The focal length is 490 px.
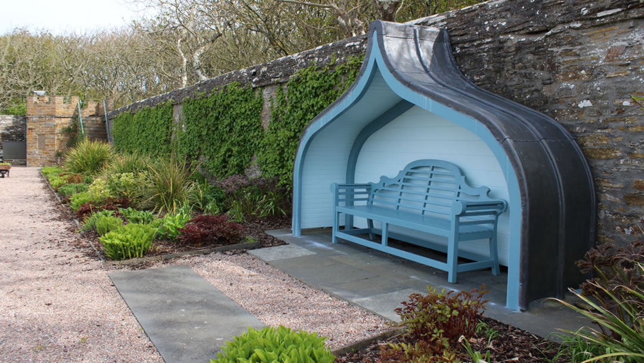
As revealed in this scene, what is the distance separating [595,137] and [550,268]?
3.91ft

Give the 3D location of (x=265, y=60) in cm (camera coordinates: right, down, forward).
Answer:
(-187, -403, 1616)

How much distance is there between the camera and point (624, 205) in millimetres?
3936

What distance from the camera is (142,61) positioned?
2352 centimetres

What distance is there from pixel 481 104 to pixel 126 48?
2344cm

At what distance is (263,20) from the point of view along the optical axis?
42.8 ft

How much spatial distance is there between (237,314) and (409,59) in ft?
10.1

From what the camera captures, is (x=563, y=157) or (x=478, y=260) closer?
(x=563, y=157)

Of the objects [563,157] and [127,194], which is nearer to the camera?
[563,157]

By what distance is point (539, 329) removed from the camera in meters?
3.36

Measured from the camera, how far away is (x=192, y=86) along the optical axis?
11.4 meters

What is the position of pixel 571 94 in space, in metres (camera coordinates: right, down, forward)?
(2.19, -0.76, 4.26)

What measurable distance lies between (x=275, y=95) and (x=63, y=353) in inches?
227

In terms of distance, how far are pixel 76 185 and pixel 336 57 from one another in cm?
789

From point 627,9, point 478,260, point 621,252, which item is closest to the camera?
point 621,252

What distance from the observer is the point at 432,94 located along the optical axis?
4434 mm

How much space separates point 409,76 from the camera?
482cm

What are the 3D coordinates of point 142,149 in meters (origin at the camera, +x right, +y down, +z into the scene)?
(-5.67, -1.01, 15.35)

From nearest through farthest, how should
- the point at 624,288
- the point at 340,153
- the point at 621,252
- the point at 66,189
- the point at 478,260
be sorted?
the point at 624,288
the point at 621,252
the point at 478,260
the point at 340,153
the point at 66,189

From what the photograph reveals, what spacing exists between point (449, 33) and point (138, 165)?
7.82 metres

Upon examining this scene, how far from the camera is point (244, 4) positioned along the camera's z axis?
41.1ft

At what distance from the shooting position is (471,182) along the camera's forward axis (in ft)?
16.9

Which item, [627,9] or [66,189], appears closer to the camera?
[627,9]
